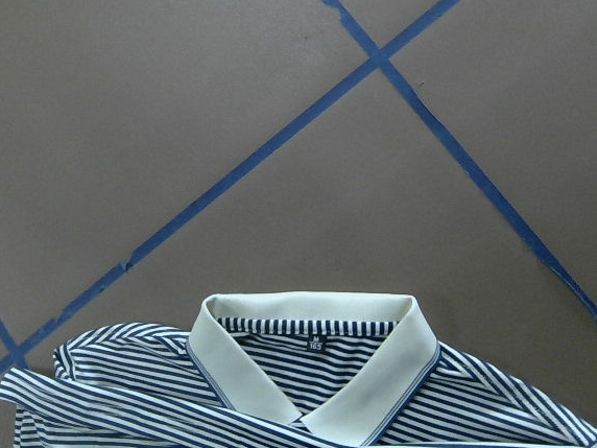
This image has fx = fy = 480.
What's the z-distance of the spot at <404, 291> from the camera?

Roughly 36.7cm.

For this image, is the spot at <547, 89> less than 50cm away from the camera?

Yes.

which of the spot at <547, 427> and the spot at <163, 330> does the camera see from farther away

The spot at <163, 330>.

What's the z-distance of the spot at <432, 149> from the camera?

Roughly 36.7cm.

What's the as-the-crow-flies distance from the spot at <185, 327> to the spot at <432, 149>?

Roughly 24.1cm.

